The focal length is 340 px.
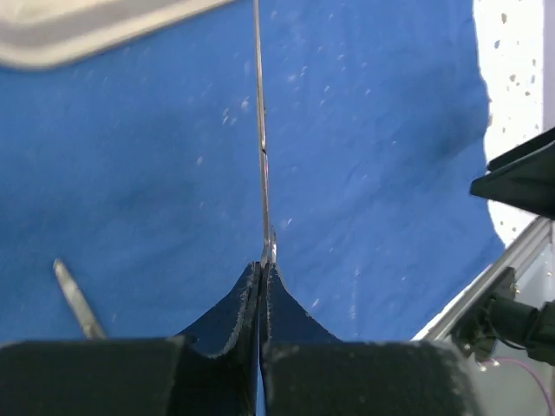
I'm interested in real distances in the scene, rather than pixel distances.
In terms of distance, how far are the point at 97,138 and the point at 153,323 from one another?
0.121 m

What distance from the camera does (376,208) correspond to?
33.9 cm

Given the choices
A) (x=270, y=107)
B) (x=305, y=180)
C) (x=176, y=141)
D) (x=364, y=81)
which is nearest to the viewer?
(x=176, y=141)

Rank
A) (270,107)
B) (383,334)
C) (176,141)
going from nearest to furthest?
1. (176,141)
2. (270,107)
3. (383,334)

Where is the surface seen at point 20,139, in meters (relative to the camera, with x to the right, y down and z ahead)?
(-0.134, -0.037, 0.170)

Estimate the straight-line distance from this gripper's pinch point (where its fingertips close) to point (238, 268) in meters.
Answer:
0.109

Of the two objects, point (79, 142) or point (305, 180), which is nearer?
point (79, 142)

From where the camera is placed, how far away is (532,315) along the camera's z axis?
482 millimetres

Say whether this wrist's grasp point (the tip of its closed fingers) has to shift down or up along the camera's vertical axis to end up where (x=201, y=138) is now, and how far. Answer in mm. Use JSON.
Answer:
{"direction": "up", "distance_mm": 73}

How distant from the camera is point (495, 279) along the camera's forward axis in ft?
1.799

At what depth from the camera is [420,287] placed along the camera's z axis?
410 millimetres

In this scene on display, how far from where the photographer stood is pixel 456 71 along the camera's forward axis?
0.399 meters

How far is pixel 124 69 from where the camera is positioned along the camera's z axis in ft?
0.636

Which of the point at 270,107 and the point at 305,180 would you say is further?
the point at 305,180

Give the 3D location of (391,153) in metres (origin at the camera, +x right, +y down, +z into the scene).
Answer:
(0.108, -0.057, 0.336)

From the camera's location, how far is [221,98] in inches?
9.10

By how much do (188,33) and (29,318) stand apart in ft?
0.625

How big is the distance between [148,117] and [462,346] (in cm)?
52.5

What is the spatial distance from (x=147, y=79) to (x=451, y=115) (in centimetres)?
34.3

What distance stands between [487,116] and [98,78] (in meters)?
0.456

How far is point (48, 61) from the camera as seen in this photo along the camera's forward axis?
6.80 inches

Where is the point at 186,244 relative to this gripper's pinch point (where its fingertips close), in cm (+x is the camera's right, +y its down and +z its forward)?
(-5.7, -0.2, 7.9)

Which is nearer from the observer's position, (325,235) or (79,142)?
(79,142)

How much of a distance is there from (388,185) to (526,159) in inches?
4.60

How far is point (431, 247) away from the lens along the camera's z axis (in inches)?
16.36

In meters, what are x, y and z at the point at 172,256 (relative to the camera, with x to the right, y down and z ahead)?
(-0.073, 0.030, 0.223)

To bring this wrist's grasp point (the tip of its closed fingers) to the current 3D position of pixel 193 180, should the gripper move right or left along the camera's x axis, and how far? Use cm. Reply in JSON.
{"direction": "left", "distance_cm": 5.1}
